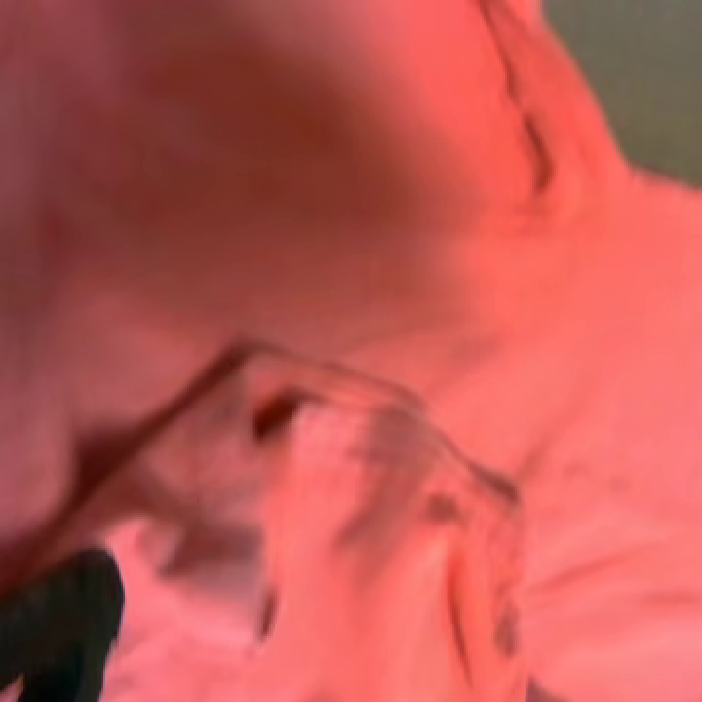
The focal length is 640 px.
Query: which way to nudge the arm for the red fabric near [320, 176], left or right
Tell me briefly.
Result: That's left.
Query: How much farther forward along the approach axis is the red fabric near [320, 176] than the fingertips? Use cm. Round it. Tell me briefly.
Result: Around 13 centimetres forward.
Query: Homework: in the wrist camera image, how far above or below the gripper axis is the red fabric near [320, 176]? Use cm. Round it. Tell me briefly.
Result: About 3 centimetres up.
